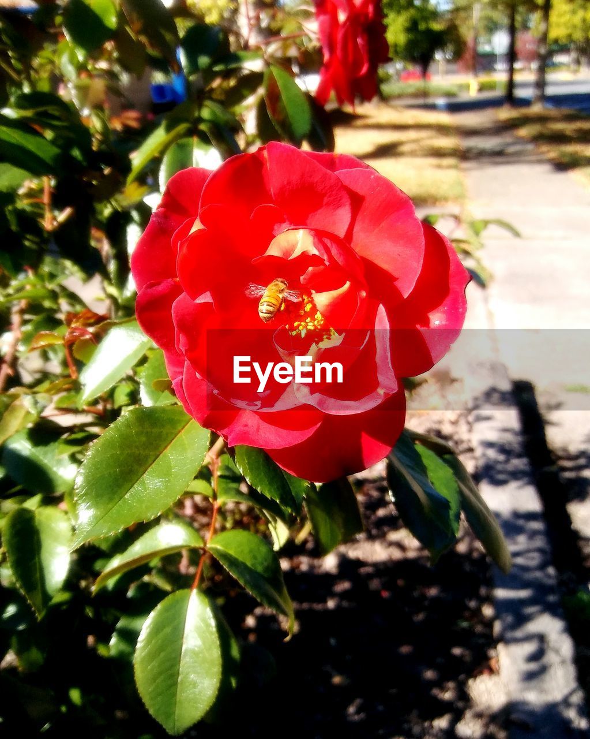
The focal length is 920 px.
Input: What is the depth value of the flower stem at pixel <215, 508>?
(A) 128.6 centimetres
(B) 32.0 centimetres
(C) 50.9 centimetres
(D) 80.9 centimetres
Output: (B) 32.0 centimetres
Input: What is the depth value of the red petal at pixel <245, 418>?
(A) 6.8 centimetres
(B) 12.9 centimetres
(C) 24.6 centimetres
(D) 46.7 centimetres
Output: (C) 24.6 centimetres
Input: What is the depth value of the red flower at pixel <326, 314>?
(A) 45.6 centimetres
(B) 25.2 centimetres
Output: (B) 25.2 centimetres
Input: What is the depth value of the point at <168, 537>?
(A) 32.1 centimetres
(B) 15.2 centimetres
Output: (A) 32.1 centimetres
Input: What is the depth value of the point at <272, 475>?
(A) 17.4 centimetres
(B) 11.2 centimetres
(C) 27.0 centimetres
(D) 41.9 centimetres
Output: (C) 27.0 centimetres
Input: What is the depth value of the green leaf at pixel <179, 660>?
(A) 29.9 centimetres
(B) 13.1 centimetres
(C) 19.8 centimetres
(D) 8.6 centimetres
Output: (A) 29.9 centimetres
